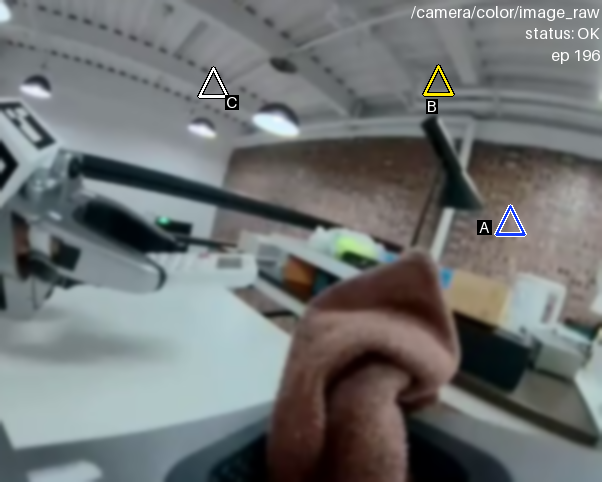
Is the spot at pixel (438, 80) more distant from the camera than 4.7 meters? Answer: No
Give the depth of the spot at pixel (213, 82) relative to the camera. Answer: 4.09 meters
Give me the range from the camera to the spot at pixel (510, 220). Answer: 1.89 meters
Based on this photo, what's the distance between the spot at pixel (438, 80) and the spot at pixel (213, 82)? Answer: 3.55 meters
